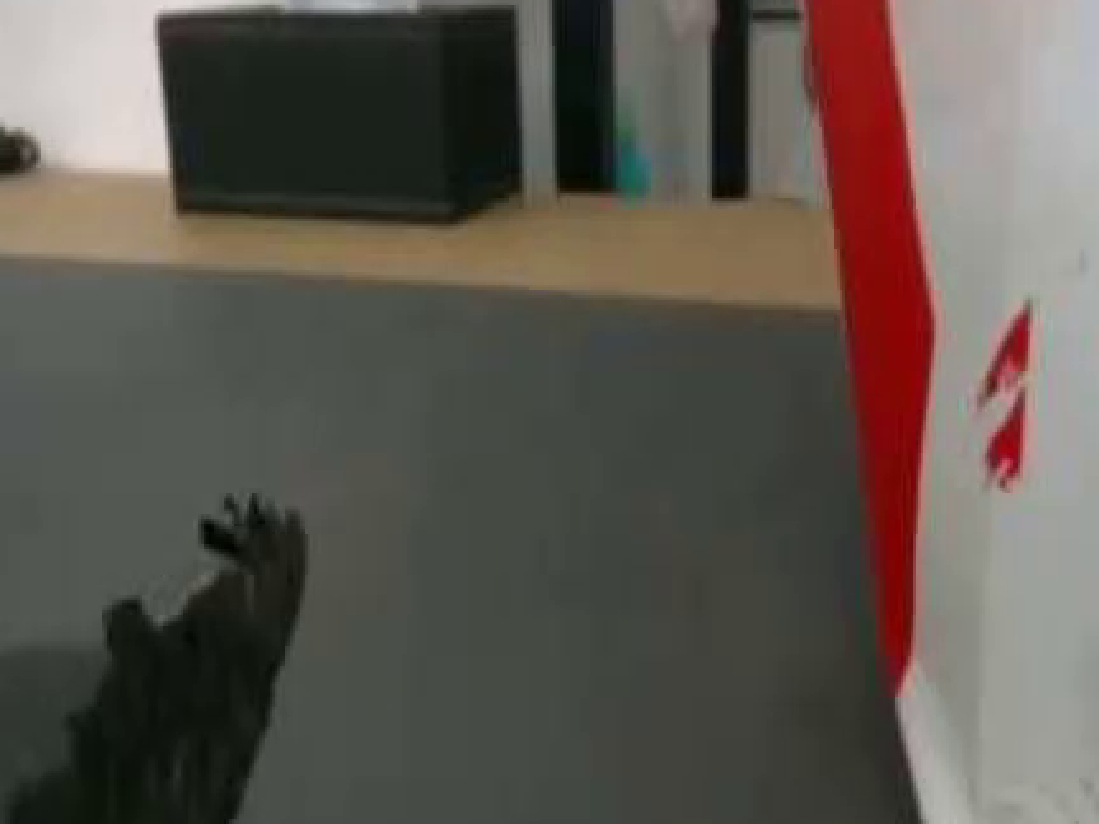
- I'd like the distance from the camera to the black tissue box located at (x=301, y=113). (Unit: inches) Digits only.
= 31.1
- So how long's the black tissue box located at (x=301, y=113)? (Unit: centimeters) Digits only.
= 22.9
